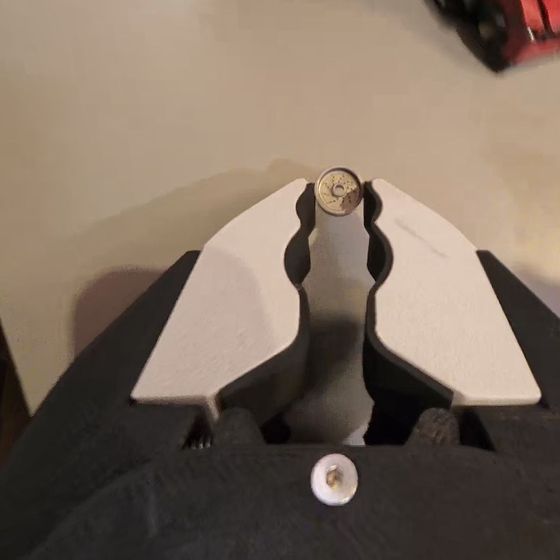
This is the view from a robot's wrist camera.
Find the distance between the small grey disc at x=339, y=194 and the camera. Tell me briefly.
I'd say 13.2 cm.
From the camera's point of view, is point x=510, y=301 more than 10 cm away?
No
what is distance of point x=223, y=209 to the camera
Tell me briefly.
It's roughly 16.1 cm from the lens.
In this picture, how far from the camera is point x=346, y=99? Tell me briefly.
Around 17.0 cm.
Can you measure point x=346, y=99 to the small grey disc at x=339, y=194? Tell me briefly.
They're about 6.8 cm apart.
